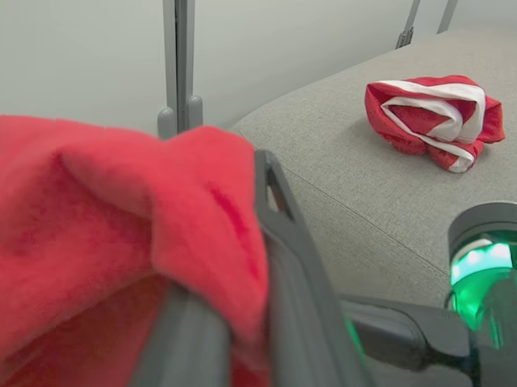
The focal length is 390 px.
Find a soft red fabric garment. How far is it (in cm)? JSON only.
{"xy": [432, 114], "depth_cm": 44.0}
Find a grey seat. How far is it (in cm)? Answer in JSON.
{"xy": [379, 198], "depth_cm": 44.4}
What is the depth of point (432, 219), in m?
0.414
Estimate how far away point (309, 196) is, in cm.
47.3
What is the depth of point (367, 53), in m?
1.374
